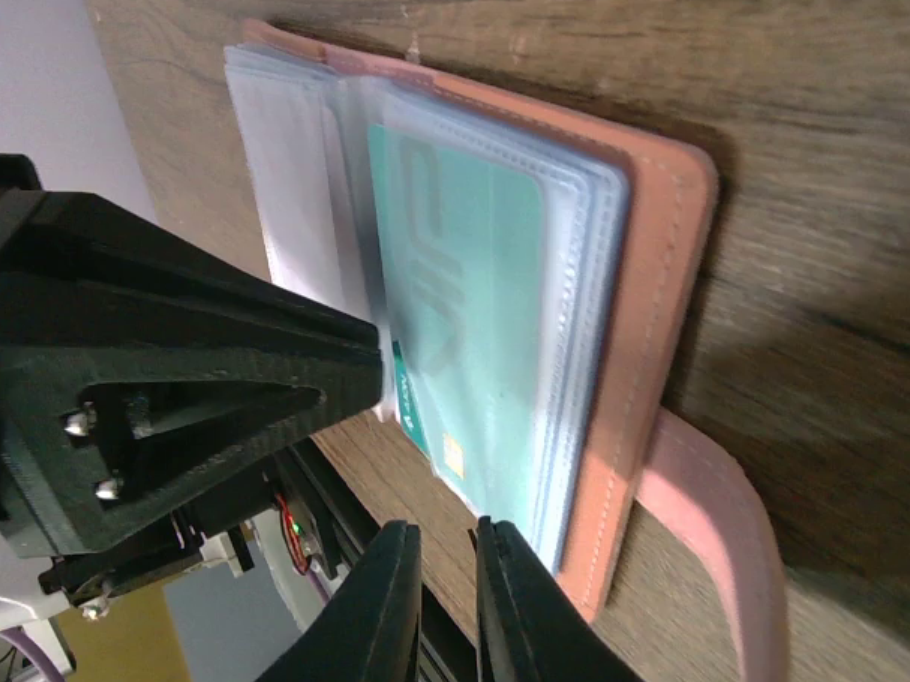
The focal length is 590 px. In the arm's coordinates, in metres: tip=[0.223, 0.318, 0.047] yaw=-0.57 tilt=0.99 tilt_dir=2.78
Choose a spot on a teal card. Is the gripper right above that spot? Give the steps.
Teal card: pixel (460, 215)
Spot straight below the gripper: (574, 482)
Gap right in the image: about -0.034 m
Gap up in the image: about 0.041 m
Image right, in the arm's axes = (cos(yaw), sin(yaw)) = (cos(-0.57), sin(-0.57)) = (0.842, -0.540)
Image up, in the arm's axes = (-sin(yaw), cos(yaw)) = (0.540, 0.842)
Move = gap right * image right + gap up * image up = -0.034 * (0.842, -0.540) + 0.041 * (0.540, 0.842) = (-0.006, 0.053) m
New position = tip + move = (0.223, 0.318) + (-0.006, 0.053) = (0.217, 0.371) m
Length of the move = sqrt((-0.006)^2 + 0.053^2) = 0.053 m
Lined up (within 0.02 m)? 0.053 >= 0.02, so no
